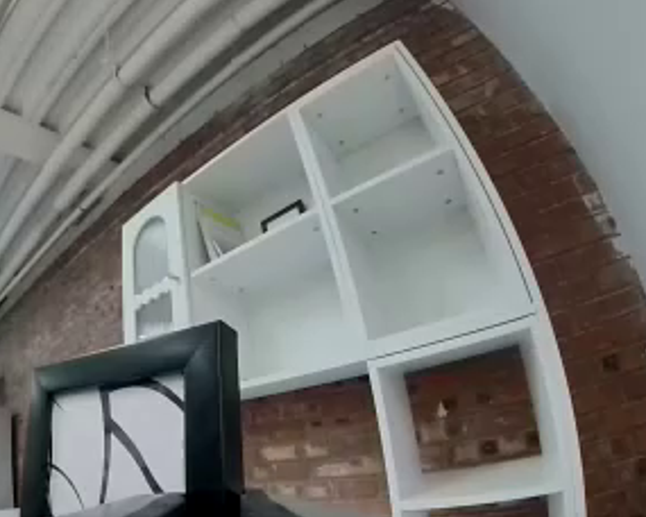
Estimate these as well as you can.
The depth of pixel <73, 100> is 146 cm.
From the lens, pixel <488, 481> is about 53 cm away.
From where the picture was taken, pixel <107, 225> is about 170 cm away.
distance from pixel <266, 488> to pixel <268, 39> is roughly 160 cm
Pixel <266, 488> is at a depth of 87 cm.
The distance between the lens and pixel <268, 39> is 128 cm.
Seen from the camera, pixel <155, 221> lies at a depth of 97 cm.
